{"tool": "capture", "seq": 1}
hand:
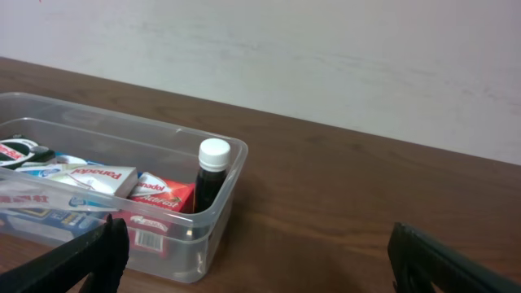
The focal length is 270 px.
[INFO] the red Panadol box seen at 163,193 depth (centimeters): 30.0
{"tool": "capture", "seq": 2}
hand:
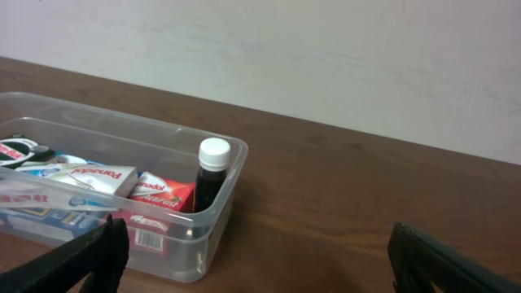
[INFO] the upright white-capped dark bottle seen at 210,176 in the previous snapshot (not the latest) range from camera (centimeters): 25.5
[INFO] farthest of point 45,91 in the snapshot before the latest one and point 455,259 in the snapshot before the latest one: point 45,91 in the snapshot before the latest one
